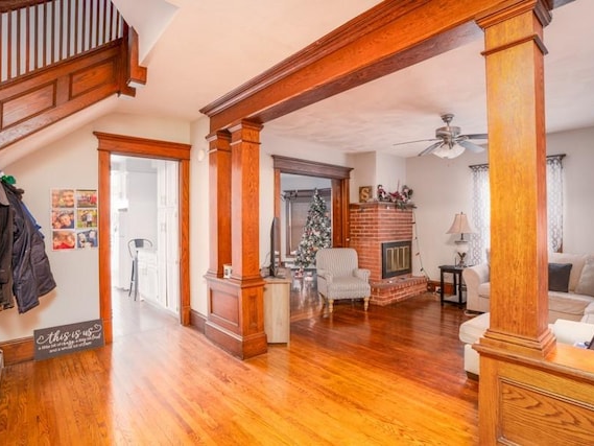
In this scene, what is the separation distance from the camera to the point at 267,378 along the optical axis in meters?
2.84

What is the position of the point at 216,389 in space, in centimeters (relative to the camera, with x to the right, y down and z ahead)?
(-63, 131, 267)

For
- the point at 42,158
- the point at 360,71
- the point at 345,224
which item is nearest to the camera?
the point at 360,71

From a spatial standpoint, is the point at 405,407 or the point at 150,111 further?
the point at 150,111

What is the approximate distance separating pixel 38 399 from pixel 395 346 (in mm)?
3111

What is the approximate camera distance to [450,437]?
2019 mm

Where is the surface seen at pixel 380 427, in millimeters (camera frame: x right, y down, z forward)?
(536, 1308, 2137)

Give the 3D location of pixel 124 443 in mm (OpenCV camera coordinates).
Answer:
(-1023, 1311, 2036)

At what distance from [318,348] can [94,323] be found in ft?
7.73

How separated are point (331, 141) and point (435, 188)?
2.28 meters

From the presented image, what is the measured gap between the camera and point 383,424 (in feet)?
7.11

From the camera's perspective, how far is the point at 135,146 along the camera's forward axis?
3.88m

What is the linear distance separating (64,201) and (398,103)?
358 centimetres

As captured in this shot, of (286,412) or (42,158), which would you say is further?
(42,158)

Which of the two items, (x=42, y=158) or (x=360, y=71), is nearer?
(x=360, y=71)

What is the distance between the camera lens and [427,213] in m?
6.20

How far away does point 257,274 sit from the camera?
11.3ft

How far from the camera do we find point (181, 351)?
3.44 meters

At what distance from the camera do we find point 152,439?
2066 millimetres

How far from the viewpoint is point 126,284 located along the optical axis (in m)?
6.67

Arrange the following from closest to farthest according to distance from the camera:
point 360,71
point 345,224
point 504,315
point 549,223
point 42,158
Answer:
point 504,315 < point 360,71 < point 42,158 < point 549,223 < point 345,224

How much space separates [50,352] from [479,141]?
6.02 metres

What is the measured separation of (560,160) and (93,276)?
610 cm
